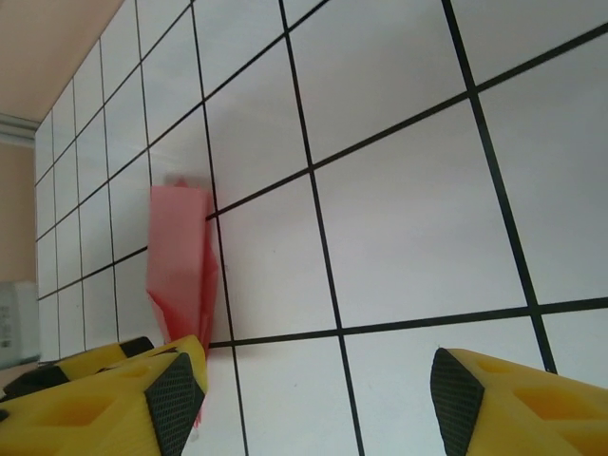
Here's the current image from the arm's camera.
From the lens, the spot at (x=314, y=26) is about 23.7 cm away.
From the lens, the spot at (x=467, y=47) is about 17.4 cm away.
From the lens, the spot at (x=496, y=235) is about 16.3 cm away.
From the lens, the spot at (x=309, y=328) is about 23.0 cm away.
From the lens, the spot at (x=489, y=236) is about 16.5 cm away.
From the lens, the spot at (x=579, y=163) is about 14.4 cm away.
